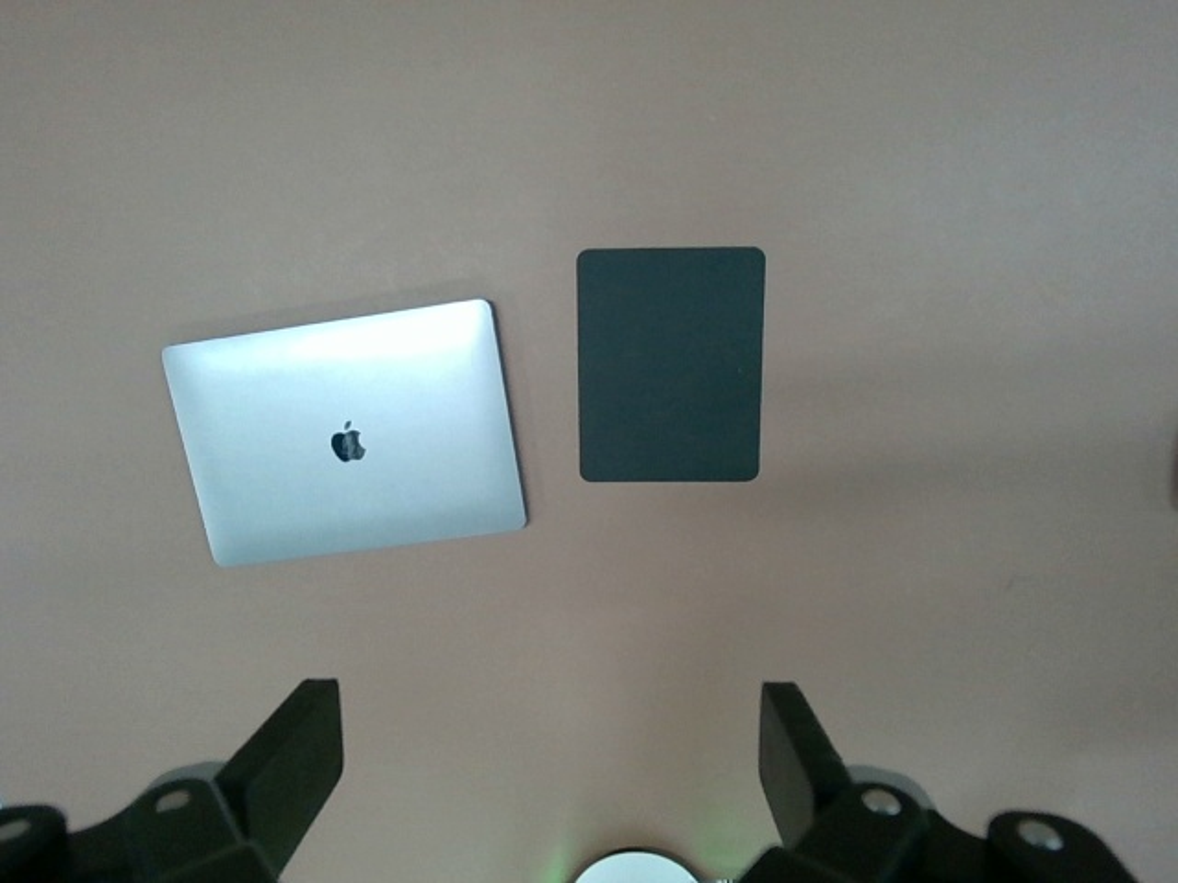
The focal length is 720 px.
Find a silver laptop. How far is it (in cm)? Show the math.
Position in the image: (350, 433)
Edges: (187, 461), (506, 413)
Span in pixels = √((506 - 187)² + (461 - 413)²) = 323 px
Physical span ≈ 30.5 cm
Depth = focal length × physical span / span in pixels = 720 × 30.5 / 323 = 68.0 cm
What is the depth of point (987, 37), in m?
0.587
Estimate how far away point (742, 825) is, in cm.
72.9
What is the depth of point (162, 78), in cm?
60.5
